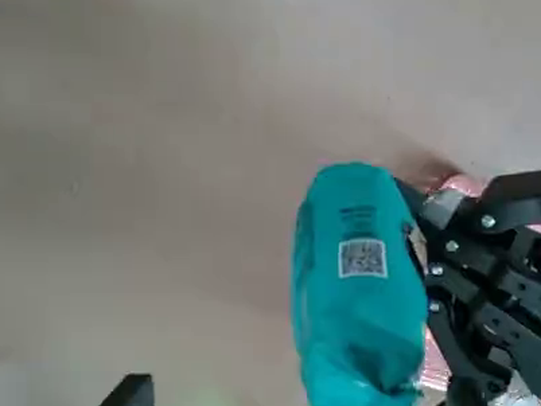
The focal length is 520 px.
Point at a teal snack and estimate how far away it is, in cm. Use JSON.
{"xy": [359, 297], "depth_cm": 15.9}
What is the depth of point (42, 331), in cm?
56.9
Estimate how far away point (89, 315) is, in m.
0.586
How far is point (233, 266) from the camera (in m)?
0.642
